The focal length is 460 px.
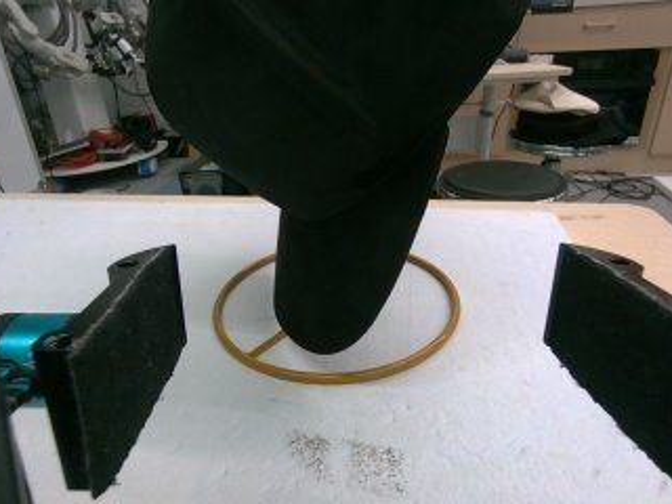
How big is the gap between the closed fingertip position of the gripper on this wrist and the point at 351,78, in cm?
7.9

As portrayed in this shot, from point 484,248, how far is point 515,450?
19.3cm

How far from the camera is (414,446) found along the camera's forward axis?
20.0cm

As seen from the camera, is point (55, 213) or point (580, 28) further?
point (580, 28)

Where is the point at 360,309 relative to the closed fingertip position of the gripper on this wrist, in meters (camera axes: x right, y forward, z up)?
(0.007, 0.099, -0.020)

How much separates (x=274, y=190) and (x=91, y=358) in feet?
0.428

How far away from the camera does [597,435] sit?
0.202 meters

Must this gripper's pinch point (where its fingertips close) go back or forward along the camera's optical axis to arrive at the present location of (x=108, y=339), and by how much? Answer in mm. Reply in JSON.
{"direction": "back", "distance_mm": 42}

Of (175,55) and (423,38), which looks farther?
(175,55)

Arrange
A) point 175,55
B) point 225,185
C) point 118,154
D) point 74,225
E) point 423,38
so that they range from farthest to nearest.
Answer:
point 118,154 > point 225,185 > point 74,225 > point 175,55 > point 423,38

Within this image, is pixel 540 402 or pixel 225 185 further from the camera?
pixel 225 185

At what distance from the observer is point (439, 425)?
21.0 centimetres

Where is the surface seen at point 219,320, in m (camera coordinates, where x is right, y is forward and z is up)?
(-0.074, 0.284, -0.043)

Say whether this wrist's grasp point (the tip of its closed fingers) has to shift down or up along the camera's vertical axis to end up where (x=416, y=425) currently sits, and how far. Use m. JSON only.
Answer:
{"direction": "down", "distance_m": 0.073}

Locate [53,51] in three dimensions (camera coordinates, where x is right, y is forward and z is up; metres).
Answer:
(-1.552, 2.421, 1.102)

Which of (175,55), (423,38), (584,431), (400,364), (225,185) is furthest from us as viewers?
(225,185)

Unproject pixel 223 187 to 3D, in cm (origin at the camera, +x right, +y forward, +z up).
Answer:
(-41.3, 165.6, 23.5)

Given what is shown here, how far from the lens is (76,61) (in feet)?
8.341

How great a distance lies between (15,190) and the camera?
6.826 feet

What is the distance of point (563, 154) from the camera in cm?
145.8

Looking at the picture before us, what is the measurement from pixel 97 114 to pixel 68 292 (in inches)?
119.45

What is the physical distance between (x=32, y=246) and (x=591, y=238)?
1.655ft

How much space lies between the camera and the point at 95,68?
2661 mm

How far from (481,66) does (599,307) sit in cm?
10.5

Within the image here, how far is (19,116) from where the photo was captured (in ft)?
6.850

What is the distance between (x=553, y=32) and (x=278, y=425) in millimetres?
2622

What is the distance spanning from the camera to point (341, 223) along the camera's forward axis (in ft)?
0.632
